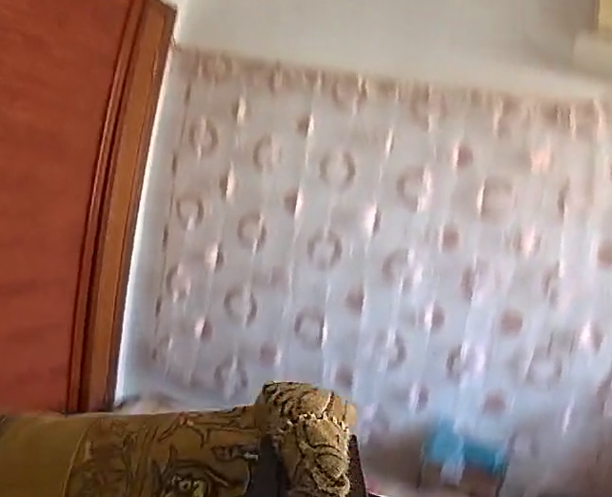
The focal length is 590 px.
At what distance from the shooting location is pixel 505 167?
7.218 ft

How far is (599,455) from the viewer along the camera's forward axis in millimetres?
2051

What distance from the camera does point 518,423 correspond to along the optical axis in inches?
85.01

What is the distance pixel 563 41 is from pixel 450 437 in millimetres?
1648

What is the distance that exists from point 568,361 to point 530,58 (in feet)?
3.957

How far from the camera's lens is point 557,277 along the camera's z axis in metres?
2.130

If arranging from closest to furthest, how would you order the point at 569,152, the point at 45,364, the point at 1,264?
the point at 1,264, the point at 45,364, the point at 569,152

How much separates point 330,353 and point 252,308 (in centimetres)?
38.4

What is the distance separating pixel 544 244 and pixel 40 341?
1.787 m

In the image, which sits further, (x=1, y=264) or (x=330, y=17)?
(x=330, y=17)

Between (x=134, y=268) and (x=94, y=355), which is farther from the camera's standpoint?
(x=134, y=268)

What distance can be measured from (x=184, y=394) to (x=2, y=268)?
1.418 m

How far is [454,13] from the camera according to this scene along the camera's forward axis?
228.5cm

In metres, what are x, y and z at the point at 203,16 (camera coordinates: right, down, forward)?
(-0.477, -1.096, 2.616)

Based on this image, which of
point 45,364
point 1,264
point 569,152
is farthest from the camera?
point 569,152

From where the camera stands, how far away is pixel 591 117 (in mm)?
2099

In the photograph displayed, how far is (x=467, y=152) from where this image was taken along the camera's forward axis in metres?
2.246

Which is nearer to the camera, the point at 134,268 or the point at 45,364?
the point at 45,364

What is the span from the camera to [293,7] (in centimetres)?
249.2

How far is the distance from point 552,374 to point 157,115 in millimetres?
2039

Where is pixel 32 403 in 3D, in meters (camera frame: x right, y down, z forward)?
(-0.763, 0.416, 1.489)

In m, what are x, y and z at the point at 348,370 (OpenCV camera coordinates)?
(0.174, 0.495, 2.372)

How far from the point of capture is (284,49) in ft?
8.183
